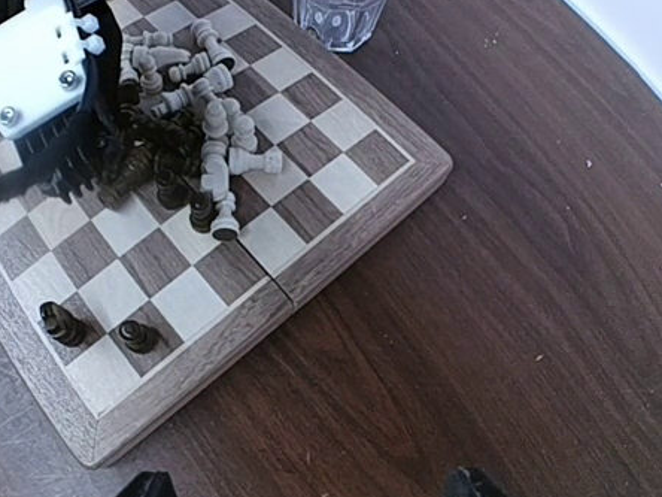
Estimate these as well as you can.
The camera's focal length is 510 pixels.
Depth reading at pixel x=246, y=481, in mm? 255
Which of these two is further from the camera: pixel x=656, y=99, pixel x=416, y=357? pixel x=656, y=99
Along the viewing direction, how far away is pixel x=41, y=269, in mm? 254
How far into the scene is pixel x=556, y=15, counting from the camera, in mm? 448
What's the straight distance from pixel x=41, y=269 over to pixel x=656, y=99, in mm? 554
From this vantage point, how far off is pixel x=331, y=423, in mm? 274
